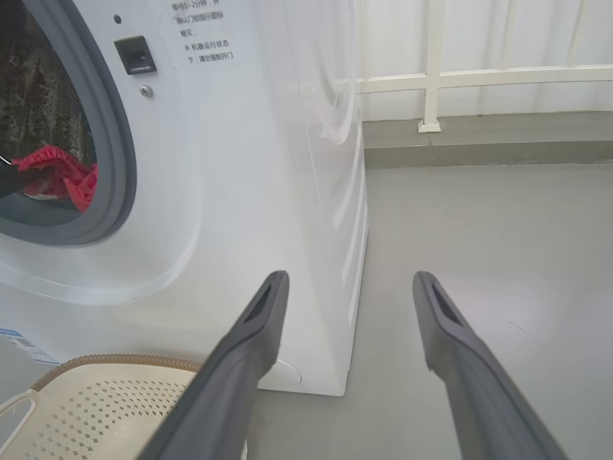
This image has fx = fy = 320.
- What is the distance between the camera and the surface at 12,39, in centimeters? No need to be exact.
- Around 57 cm.
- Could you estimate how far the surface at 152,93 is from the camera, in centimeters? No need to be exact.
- Around 25 cm.
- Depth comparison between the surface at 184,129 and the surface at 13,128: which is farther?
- The surface at 13,128.
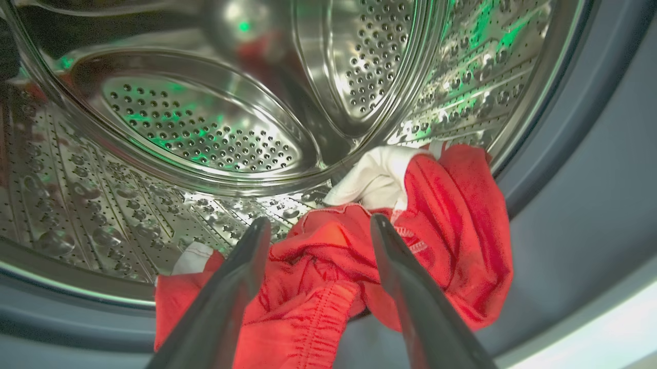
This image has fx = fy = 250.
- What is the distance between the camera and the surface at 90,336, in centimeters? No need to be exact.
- Around 14 cm.
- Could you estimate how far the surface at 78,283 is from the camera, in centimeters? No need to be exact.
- Around 16 cm.
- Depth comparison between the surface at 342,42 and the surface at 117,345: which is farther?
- The surface at 342,42.
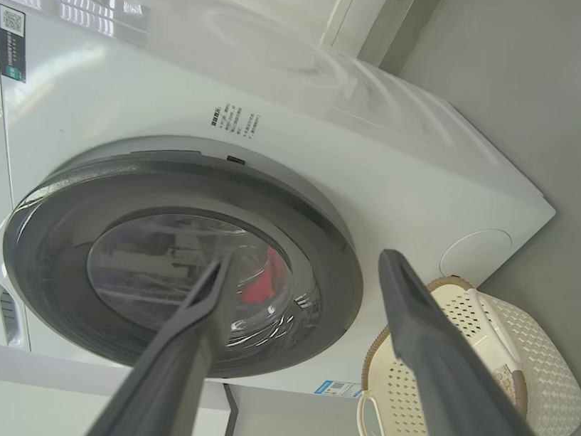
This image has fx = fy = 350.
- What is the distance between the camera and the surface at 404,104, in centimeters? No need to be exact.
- Around 61 cm.
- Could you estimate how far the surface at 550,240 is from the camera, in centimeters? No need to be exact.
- Around 51 cm.
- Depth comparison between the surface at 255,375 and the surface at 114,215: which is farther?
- The surface at 255,375.
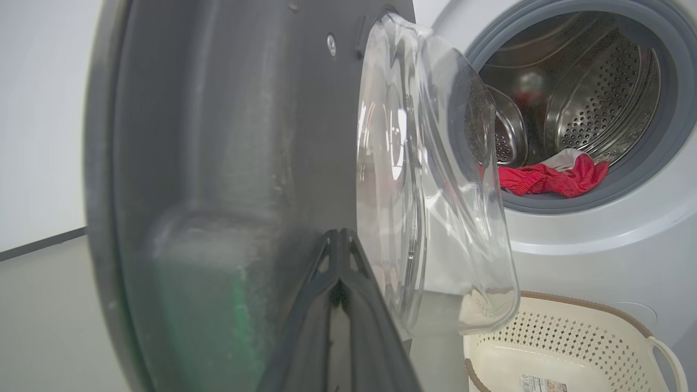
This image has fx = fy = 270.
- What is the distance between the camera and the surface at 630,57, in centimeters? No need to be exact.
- Around 56 cm.
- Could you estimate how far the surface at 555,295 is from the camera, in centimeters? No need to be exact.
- Around 51 cm.
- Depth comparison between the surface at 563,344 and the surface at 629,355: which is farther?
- The surface at 563,344.
